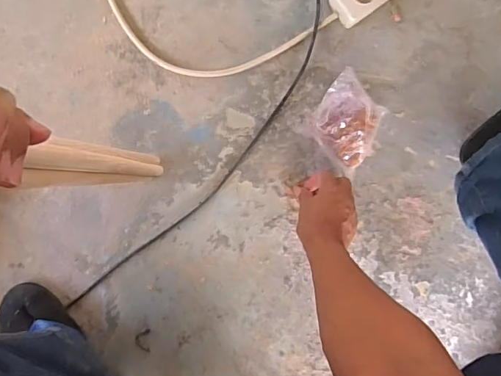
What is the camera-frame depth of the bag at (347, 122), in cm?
68.3
